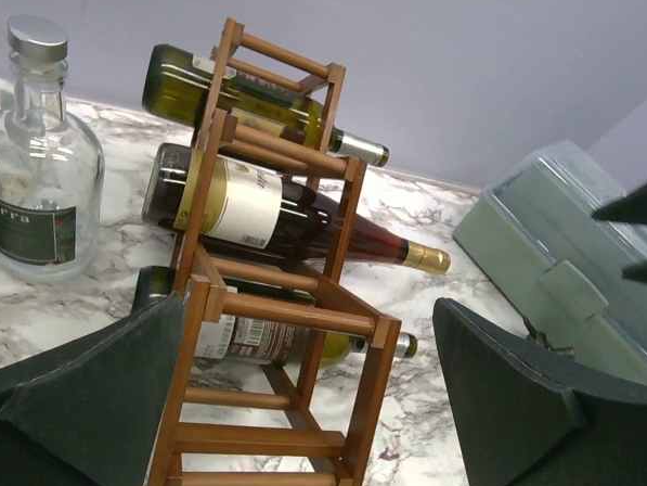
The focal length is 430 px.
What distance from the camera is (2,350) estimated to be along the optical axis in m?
0.369

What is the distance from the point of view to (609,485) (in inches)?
2.36

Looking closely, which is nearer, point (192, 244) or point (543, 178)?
point (192, 244)

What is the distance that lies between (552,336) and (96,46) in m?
0.813

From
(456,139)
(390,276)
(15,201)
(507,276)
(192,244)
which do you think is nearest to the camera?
(192,244)

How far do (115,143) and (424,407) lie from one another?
1.754 ft

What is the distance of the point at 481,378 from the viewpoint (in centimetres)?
10.3

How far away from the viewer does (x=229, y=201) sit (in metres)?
0.351

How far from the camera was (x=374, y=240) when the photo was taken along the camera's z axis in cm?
43.5

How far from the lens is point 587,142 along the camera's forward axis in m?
0.934

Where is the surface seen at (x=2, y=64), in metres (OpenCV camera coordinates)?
(-0.410, -0.228, 0.547)

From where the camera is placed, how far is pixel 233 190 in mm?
353

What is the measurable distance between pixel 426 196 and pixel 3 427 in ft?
2.715

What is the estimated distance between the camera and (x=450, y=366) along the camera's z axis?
0.430 ft

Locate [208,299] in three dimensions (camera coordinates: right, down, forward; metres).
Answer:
(-0.059, 0.029, 0.218)

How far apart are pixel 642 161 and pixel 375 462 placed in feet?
2.693

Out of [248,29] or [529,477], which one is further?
[248,29]

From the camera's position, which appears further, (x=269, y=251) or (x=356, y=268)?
(x=356, y=268)

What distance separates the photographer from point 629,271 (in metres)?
0.393

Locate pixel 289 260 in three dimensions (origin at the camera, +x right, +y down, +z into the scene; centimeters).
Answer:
(-3.2, 1.7, 40.2)

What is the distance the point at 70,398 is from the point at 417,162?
0.839 metres

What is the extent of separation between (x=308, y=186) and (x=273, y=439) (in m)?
0.235

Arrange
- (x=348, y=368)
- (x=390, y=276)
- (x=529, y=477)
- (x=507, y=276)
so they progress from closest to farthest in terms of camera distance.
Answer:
(x=529, y=477), (x=348, y=368), (x=390, y=276), (x=507, y=276)
